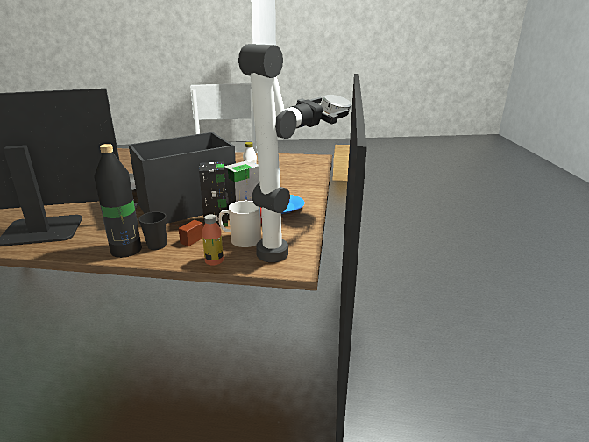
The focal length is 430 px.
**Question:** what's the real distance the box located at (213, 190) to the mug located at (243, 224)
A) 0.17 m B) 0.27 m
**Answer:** A

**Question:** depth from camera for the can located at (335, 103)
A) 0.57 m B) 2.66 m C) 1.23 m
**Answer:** C

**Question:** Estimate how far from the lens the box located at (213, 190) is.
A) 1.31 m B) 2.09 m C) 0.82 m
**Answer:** A

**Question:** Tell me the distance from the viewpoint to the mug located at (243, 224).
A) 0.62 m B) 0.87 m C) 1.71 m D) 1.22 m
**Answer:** D

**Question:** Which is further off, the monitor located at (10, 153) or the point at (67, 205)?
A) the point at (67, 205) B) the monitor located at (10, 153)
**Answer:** A

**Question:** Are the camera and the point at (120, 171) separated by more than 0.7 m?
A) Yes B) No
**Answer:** A

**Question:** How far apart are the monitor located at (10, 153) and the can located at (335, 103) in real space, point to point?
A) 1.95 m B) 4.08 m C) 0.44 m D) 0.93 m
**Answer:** D

